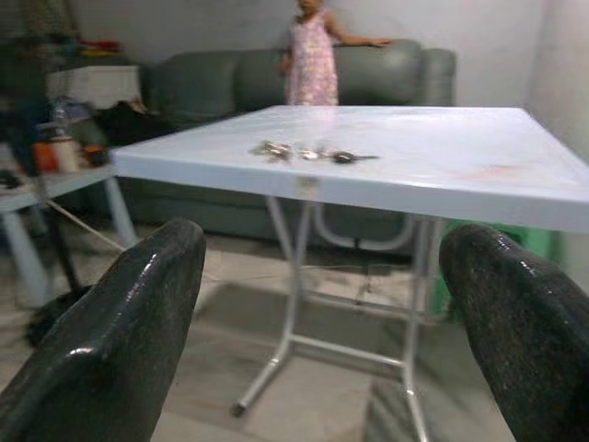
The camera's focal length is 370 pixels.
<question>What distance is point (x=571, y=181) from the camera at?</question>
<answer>48.0 cm</answer>
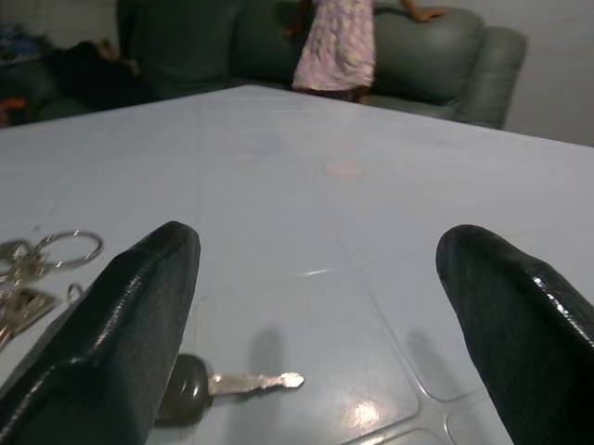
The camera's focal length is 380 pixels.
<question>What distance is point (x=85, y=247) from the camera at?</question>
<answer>25.9 cm</answer>
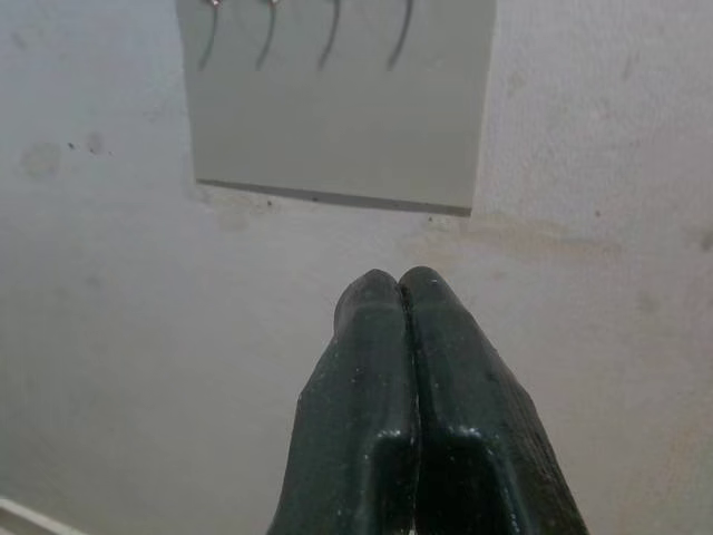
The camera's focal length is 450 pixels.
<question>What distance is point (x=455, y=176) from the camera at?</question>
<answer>36.9 cm</answer>
